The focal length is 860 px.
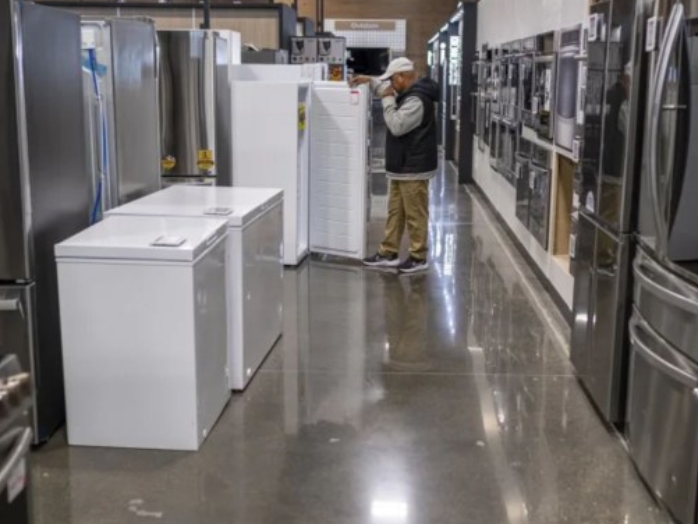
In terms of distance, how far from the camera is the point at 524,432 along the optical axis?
395 centimetres

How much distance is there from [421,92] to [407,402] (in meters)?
3.22

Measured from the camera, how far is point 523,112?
736cm

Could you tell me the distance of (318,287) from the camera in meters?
6.51

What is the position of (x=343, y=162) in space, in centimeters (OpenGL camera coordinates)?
(-4, 82, -701)

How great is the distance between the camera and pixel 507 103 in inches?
325

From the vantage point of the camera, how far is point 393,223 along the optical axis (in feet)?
23.5

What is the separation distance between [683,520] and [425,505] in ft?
3.03

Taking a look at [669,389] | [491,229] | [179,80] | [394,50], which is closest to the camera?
[669,389]

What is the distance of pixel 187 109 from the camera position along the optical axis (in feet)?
20.0

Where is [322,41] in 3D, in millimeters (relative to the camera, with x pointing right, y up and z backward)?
(-335, 2852, -10992)

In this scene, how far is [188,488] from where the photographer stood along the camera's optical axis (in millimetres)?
3404

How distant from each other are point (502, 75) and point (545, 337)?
13.2 feet

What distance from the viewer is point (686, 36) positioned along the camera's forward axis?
3.03 metres

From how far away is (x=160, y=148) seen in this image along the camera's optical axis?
574cm

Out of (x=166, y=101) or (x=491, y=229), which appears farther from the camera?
(x=491, y=229)

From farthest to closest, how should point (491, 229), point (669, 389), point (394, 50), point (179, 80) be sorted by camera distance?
point (394, 50) > point (491, 229) > point (179, 80) > point (669, 389)

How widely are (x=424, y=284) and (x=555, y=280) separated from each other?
1059 mm

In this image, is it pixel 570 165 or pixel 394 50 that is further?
pixel 394 50

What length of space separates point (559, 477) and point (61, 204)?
7.98 feet

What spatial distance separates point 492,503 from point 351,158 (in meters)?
4.11

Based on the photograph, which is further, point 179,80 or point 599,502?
point 179,80

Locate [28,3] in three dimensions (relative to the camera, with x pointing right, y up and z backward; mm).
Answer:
(-1267, 1026, -3407)
